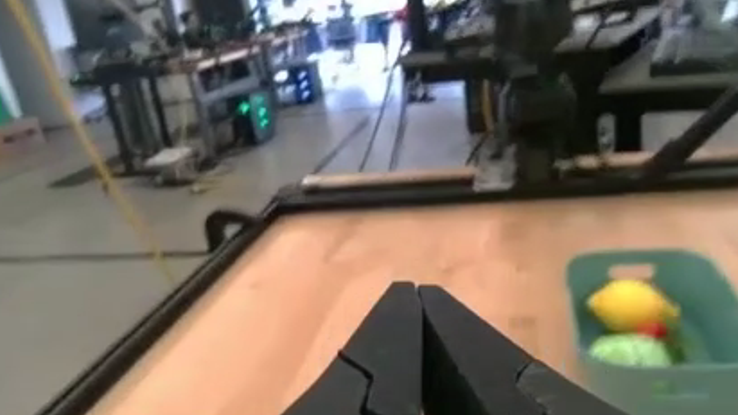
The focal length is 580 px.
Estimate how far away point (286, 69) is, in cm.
523.5
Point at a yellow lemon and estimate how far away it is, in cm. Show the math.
Position in the image: (629, 306)
Endpoints: (593, 313), (663, 296)
Span in pixels = √((663 - 593)² + (313 - 296)²) = 72 px
Physical span ≈ 5.0 cm
Depth = focal length × physical span / span in pixels = 580 × 5.0 / 72 = 40.3 cm
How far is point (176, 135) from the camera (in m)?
4.815
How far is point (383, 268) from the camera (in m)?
0.637
